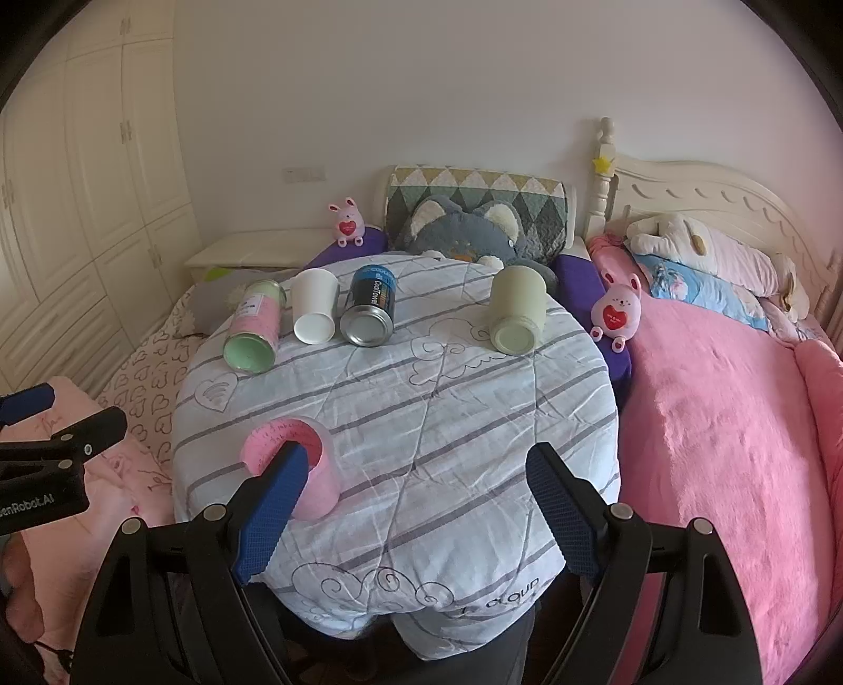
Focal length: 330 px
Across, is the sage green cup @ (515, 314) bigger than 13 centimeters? Nope
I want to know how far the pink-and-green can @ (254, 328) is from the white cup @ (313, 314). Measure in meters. 0.072 meters
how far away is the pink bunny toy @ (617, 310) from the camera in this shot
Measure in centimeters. 57.1 centimeters
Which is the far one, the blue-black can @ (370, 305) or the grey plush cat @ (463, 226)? The grey plush cat
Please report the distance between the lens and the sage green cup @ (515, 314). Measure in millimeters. 343 millimeters
